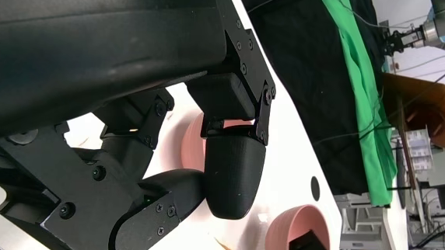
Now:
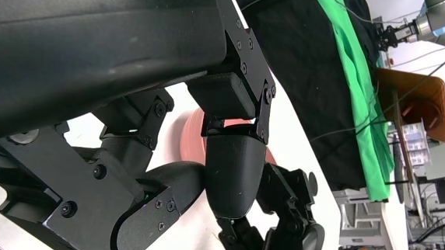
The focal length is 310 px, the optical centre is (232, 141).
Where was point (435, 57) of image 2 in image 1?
[441, 63]
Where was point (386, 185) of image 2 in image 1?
[388, 191]
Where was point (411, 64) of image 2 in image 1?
[417, 69]
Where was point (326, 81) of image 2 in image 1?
[331, 86]
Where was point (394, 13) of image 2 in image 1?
[401, 18]
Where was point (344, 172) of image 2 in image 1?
[346, 177]
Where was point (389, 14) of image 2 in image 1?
[395, 18]
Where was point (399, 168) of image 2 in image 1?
[402, 173]
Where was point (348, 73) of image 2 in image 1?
[353, 77]
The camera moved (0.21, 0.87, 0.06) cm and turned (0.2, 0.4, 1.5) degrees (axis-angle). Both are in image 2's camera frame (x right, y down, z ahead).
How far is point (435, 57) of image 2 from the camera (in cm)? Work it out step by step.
Match in image 1: (441, 63)
Lens distortion: small
Without the rotation = (441, 63) rotated by (-0.2, -0.4, -1.5) degrees = (436, 59)
Parallax in y = 59 - 57 = 2 px, too small to triangulate
Depth ≈ 163.9 cm
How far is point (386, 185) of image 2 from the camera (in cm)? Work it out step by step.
Match in image 1: (388, 191)
Lens distortion: small
Without the rotation = (388, 191) rotated by (-0.2, -0.4, -1.5) degrees = (387, 188)
Parallax in y = 188 - 185 = 3 px, too small to triangulate
Depth ≈ 105.9 cm
